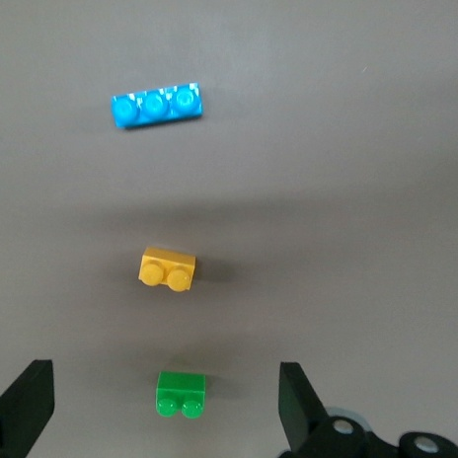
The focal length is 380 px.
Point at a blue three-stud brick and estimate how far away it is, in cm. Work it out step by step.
Location: (175, 103)
Opposite edges: (113, 113), (200, 99)
Span in the image = sqrt((200 - 113)^2 + (113 - 99)^2) = 88 px
Physical span ≈ 9.3 cm
Distance = focal length * physical span / span in the image = 380 * 9.3 / 88 = 40.2 cm
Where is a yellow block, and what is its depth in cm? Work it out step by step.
Location: (164, 267)
Opposite edges: (141, 264), (193, 275)
Span in the image = sqrt((193 - 141)^2 + (275 - 264)^2) = 53 px
Physical span ≈ 6.1 cm
Distance = focal length * physical span / span in the image = 380 * 6.1 / 53 = 43.7 cm
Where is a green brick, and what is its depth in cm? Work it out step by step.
Location: (180, 389)
Opposite edges: (156, 393), (204, 397)
Span in the image = sqrt((204 - 156)^2 + (397 - 393)^2) = 48 px
Physical span ≈ 6.2 cm
Distance = focal length * physical span / span in the image = 380 * 6.2 / 48 = 49.1 cm
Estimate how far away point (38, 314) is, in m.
0.508
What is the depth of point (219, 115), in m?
0.444
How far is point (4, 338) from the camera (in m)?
0.518
